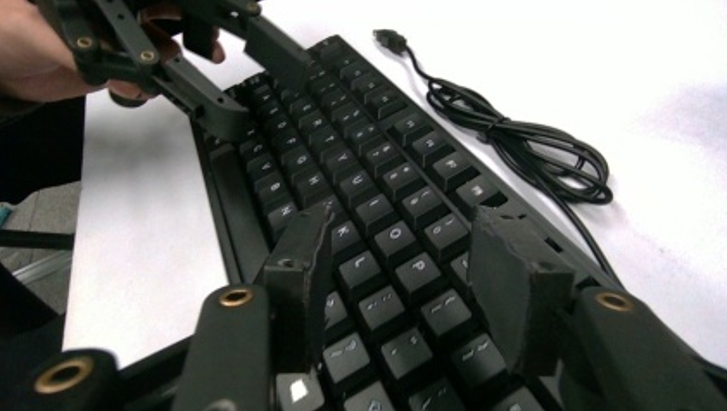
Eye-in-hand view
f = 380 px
Checking: how far is the keys at [379, 209] from my camera right now? In mm, please.
The distance between the lens and the keys at [379, 209] is 168 mm.
the depth at the spot at [423, 80]? In mm, please.
From where the picture was taken, the spot at [423, 80] is about 259 mm away.
closer one? the spot at [313, 228] / the spot at [202, 33]
Comparing the spot at [313, 228] with the spot at [202, 33], the nearer to the camera is the spot at [313, 228].
When you look at this picture and think about how far things are from the camera, which would you say is nearer, the spot at [506, 194] or the spot at [474, 78]?
In this photo, of the spot at [506, 194] and the spot at [474, 78], the one closer to the camera is the spot at [506, 194].
Give the depth of the spot at [211, 221] relative to the camera. In mm, please.
The distance from the camera to the spot at [211, 221] is 218 mm.
Could you work out the distance between the spot at [211, 221] and the keys at [379, 209]? In mm, please.
A string stretched from the spot at [211, 221] to the keys at [379, 209] would measure 108 mm.
